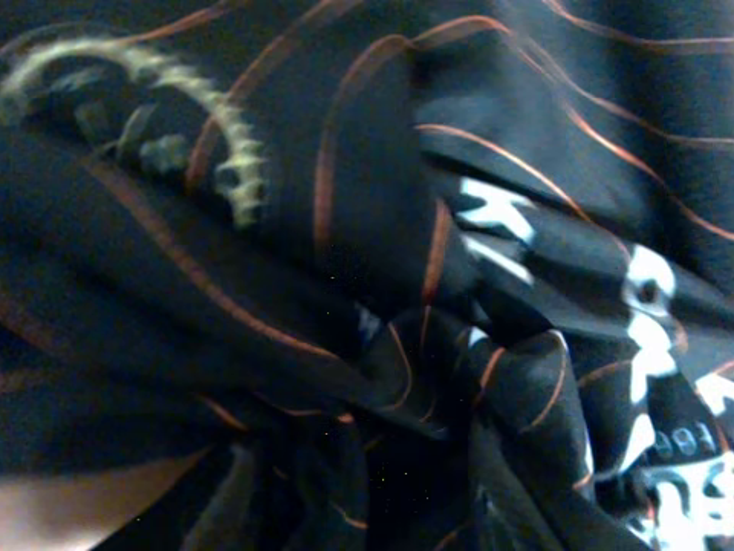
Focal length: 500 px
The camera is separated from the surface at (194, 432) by 9.3 centimetres.
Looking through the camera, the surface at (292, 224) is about 9.3 centimetres away.
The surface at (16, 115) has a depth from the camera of 8.4 centimetres.
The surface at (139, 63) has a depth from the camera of 8.7 centimetres.
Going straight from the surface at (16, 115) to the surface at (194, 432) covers 6.4 centimetres.
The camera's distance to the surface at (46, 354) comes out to 8.6 centimetres.
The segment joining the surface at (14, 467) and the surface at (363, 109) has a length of 9.1 centimetres.
